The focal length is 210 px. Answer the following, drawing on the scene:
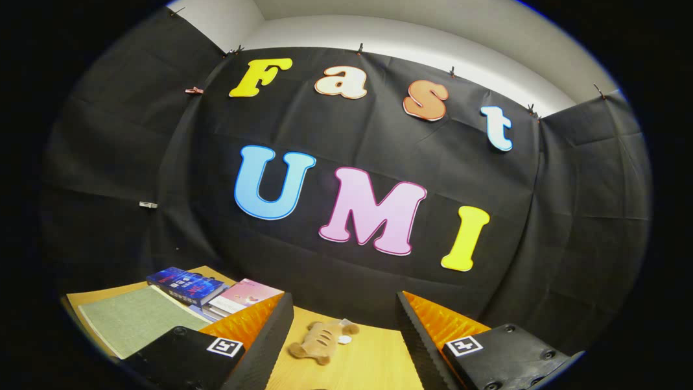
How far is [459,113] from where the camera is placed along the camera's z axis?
86.0 centimetres

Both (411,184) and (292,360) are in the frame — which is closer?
(292,360)

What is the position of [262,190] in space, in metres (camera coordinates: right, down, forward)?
(-0.353, -0.026, 0.852)

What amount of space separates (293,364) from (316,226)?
57.5cm

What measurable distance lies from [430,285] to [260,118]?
1147mm

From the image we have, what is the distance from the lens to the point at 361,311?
75.5cm

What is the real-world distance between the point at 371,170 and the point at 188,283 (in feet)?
2.753

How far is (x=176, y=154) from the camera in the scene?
0.899 meters

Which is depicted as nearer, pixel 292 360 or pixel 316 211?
pixel 292 360

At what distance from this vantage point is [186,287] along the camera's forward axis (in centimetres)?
48.3

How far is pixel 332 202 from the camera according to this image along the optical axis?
32.30 inches

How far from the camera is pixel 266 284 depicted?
0.806 m

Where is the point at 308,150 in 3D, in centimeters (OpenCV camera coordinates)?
(-15.8, -21.4, 85.8)

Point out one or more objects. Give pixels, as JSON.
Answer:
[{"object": "tabletop", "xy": [375, 369]}]

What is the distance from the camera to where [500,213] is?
785 mm

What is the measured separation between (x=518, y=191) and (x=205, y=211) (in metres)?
1.540

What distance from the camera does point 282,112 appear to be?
35.30 inches

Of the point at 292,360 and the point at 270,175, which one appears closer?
the point at 292,360
